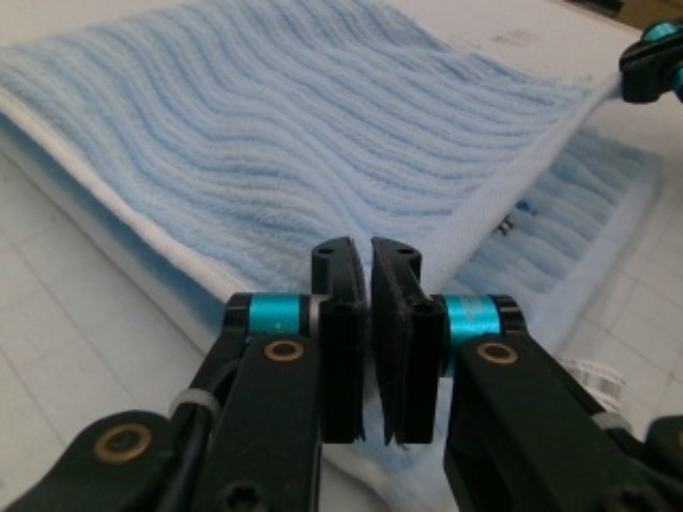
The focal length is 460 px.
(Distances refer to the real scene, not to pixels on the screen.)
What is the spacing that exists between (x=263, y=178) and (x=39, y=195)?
3.42 inches

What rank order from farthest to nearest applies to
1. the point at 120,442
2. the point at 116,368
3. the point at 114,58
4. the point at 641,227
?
the point at 641,227 → the point at 114,58 → the point at 116,368 → the point at 120,442

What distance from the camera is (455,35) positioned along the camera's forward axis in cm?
36.9

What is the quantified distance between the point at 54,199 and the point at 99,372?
0.260ft

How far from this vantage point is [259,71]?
252mm

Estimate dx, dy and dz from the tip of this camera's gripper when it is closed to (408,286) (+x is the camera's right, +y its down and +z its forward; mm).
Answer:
(9, -2, -28)

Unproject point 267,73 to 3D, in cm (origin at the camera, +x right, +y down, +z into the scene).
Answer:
(-4.1, -10.0, 25.2)

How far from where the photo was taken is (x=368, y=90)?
25.8 centimetres

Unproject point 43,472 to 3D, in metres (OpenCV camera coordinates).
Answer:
(-0.074, 0.054, 0.110)

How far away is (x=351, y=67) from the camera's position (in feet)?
0.89

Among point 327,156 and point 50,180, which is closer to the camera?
point 50,180

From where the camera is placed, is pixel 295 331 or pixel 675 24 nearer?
pixel 295 331

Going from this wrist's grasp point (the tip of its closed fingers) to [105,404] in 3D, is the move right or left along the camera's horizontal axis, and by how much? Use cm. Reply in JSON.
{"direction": "left", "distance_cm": 6.9}

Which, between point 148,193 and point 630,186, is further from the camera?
point 630,186

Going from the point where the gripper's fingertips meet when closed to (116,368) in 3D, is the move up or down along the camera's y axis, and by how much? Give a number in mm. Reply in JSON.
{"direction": "down", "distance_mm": 25}

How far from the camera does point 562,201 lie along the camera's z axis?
23.5cm

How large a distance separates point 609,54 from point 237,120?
35.0 centimetres

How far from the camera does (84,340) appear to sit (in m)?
0.14

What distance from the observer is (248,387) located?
0.06 metres

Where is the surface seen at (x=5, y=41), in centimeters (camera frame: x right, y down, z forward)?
(-18.7, -11.9, 24.6)

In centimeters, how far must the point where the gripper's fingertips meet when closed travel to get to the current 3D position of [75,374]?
8.5

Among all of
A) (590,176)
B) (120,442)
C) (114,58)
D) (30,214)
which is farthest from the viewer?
(590,176)

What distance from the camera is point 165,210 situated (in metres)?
0.17

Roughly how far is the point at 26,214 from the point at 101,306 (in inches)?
2.12

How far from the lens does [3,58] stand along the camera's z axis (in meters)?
0.18

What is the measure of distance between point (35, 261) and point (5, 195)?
0.128 ft

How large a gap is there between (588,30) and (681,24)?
8.74 inches
